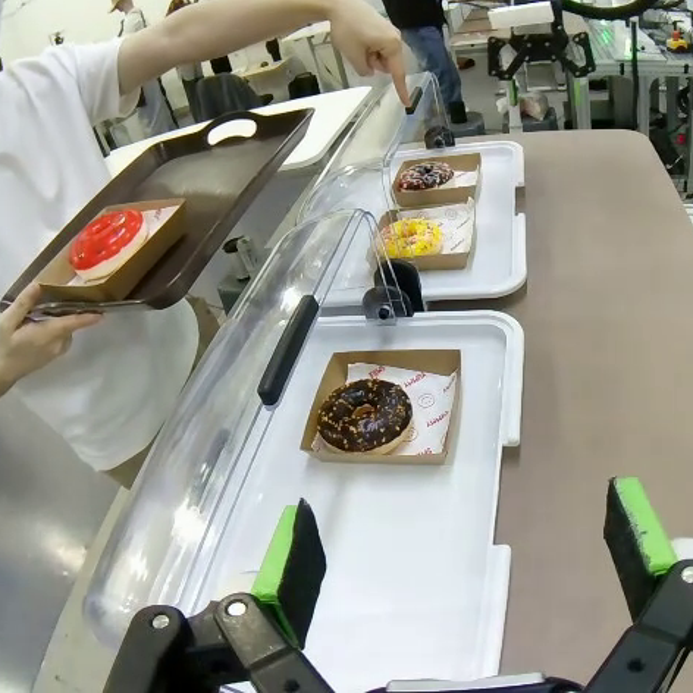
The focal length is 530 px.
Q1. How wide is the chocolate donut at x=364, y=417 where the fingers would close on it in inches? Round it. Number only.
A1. 4

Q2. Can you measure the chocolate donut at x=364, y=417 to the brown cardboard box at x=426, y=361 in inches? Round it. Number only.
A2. 4

